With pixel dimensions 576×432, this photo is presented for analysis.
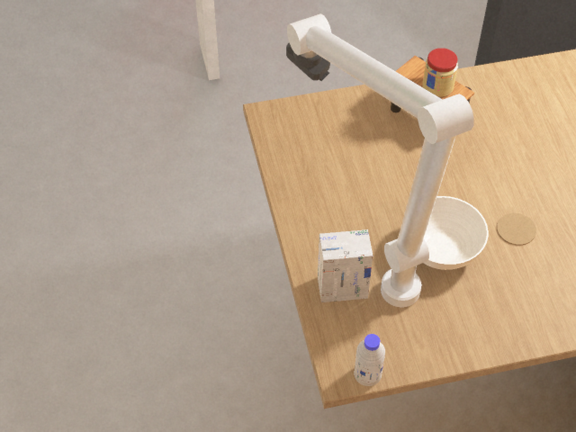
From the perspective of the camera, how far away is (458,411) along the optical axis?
278.5 cm

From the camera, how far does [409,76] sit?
241.6cm

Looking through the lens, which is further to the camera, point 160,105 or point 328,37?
point 160,105

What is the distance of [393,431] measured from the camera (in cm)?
275.0

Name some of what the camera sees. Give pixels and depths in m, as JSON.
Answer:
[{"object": "bottle", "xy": [369, 361], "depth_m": 1.976}, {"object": "coaster", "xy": [517, 229], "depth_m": 2.283}]

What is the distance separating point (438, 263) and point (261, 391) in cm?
87.2

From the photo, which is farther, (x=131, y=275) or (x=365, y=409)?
(x=131, y=275)

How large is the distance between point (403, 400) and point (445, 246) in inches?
27.84

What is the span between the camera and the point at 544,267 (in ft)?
7.300

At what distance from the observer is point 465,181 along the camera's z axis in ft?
7.778

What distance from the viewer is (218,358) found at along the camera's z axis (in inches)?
113.55

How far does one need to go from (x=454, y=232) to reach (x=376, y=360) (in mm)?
433

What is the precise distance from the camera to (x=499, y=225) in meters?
2.289

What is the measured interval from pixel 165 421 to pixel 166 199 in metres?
0.768

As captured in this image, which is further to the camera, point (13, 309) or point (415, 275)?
point (13, 309)

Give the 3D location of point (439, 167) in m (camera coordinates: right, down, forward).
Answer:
(0.264, -0.084, 1.768)

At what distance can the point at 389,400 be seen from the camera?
280.5 cm

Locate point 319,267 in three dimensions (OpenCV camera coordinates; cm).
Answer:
(6.7, 10.9, 213.1)
